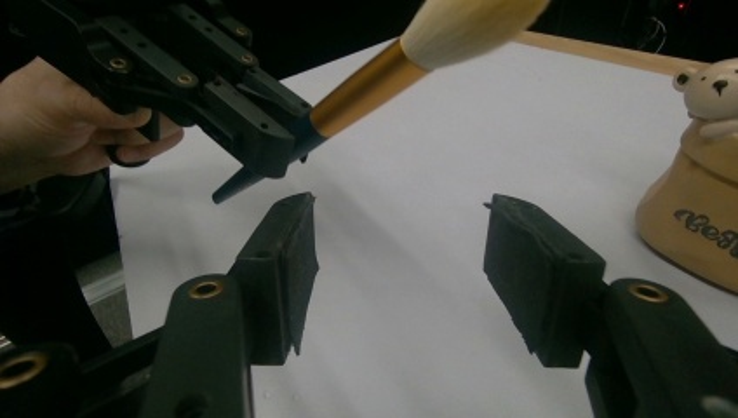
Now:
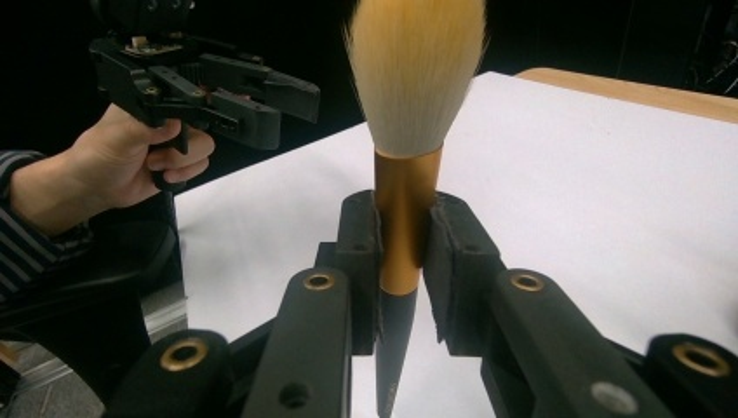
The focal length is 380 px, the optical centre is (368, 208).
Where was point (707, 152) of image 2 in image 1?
[622, 93]
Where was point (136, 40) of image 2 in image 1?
out of view
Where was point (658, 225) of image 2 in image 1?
[578, 153]
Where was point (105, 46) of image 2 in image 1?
out of view
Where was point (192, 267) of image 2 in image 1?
[123, 208]
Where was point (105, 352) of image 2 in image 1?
[27, 303]
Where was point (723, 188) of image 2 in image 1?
[632, 122]
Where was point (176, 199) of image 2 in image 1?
hidden
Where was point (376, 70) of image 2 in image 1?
moved
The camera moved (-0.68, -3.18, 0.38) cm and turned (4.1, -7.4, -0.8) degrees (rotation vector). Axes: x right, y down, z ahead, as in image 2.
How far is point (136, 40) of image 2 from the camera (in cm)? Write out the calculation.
Match in image 1: out of view, so can't triangulate
Depth ≈ 22.7 cm
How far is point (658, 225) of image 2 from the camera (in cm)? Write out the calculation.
Match in image 1: (578, 153)
Lens distortion: small
Corrected for the turn = (578, 153) rotated by (-4.1, 7.4, 0.8) degrees = (646, 181)
Shift in y = 181 - 225 = -44 px
Pixels from centre = 181 - 208 = -27 px
Depth = (focal length · move down - pixels from centre · move ahead) / shift = (380 · (-3.18) - (-27) · 0.38) / (-44) = (-1208.4 - (-10.26)) / (-44) = -1198.14 / (-44) = 27.2 cm
